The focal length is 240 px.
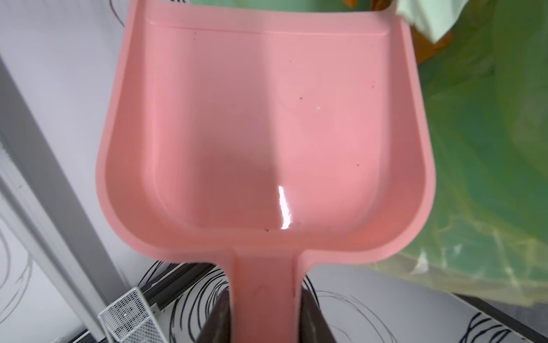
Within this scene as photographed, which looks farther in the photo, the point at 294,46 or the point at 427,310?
the point at 427,310

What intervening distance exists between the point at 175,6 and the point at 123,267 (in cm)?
40.7

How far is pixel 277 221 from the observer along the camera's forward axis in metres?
0.12

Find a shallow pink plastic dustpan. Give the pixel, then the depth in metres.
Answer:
(261, 125), 0.125 metres

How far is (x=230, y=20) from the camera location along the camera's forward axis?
12.6cm

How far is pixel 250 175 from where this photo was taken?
0.402ft

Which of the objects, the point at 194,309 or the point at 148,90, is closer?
the point at 148,90

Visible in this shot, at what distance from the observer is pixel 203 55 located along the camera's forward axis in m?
0.13

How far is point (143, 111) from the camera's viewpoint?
0.12m

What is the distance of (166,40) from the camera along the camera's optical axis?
12.5cm

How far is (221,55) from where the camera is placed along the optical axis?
0.414 ft

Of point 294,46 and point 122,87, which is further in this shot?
point 294,46

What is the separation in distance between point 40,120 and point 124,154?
0.791 feet

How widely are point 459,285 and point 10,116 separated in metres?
0.37

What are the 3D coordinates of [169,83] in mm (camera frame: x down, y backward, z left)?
(-44, -125, 57)

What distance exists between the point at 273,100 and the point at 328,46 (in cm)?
4.1

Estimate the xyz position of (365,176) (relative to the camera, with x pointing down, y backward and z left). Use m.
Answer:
(0.002, -0.122, -0.047)

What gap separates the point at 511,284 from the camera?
8.9cm
